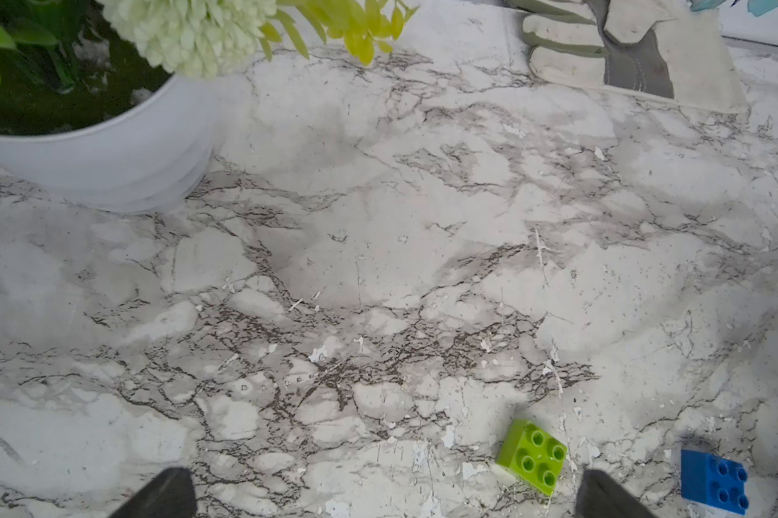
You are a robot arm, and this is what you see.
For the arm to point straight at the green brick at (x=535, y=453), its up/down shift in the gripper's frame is 12.6 cm down.
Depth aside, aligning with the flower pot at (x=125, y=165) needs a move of 11.7 cm left and 4.3 cm up.
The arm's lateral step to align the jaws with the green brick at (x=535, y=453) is 9.9 cm right.
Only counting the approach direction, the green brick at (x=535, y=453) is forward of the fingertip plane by 10.9 cm.
